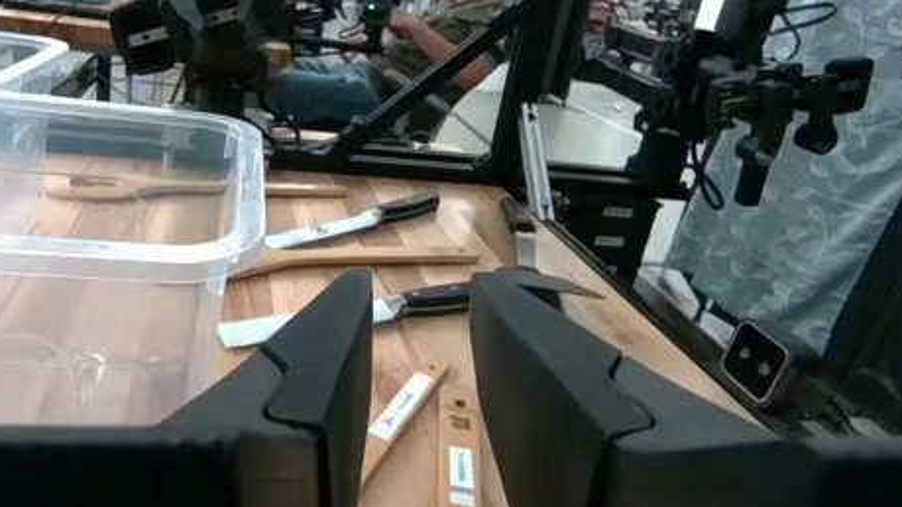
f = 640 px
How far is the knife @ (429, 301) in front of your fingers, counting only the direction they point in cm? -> 35.6 centimetres
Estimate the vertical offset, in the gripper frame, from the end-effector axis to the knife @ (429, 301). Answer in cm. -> 19.5 centimetres down
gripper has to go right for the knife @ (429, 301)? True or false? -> True
